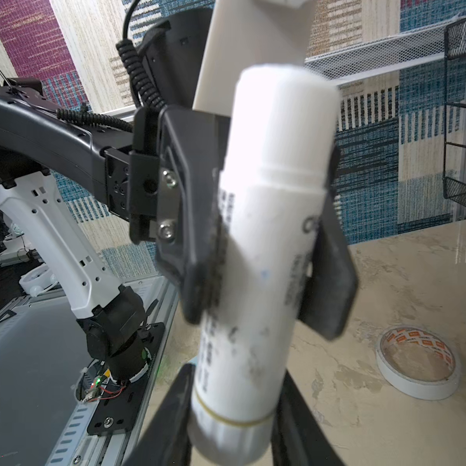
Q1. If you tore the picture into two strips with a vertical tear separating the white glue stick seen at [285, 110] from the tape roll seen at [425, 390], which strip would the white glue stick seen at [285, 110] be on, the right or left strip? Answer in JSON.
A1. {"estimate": "left"}

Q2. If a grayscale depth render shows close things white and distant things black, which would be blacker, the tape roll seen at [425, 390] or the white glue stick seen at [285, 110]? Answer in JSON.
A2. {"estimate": "the tape roll"}

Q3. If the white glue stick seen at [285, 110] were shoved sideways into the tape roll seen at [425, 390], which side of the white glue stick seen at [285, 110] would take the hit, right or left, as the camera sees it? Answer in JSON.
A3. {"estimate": "right"}

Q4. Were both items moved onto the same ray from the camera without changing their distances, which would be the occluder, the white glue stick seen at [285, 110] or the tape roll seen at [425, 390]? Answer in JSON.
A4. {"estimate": "the white glue stick"}

